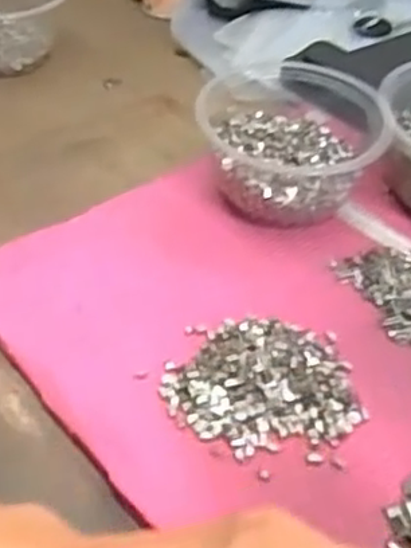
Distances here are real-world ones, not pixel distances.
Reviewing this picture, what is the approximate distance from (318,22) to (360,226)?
0.260 meters

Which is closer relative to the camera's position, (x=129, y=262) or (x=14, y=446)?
(x=14, y=446)

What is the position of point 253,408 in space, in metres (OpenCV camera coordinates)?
(0.022, 0.063, 0.404)

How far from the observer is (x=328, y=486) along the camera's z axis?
1.262 feet

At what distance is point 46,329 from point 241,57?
0.328 meters

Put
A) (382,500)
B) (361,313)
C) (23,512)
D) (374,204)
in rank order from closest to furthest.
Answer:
(23,512)
(382,500)
(361,313)
(374,204)

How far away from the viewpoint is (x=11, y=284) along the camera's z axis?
1.472ft

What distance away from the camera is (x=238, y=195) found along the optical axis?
491 millimetres

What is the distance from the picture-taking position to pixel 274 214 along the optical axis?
489 mm

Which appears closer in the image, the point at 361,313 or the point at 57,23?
the point at 361,313

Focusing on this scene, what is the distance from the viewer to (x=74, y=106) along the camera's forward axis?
0.593 meters

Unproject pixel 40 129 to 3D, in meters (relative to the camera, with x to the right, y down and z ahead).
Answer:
(-0.118, -0.103, 0.568)

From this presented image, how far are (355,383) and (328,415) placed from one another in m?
0.025

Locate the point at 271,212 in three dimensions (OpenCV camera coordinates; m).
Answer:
(0.039, -0.037, 0.488)

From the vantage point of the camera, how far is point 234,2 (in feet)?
2.280

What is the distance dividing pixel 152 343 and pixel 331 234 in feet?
0.463

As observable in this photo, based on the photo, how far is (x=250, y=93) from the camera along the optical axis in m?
0.604

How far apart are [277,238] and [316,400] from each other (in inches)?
4.85

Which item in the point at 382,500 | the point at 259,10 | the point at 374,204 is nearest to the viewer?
the point at 382,500

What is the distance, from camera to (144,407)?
1.325ft

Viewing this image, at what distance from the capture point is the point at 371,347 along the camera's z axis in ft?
1.460

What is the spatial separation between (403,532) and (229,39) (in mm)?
421

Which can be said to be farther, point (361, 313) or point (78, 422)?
point (361, 313)
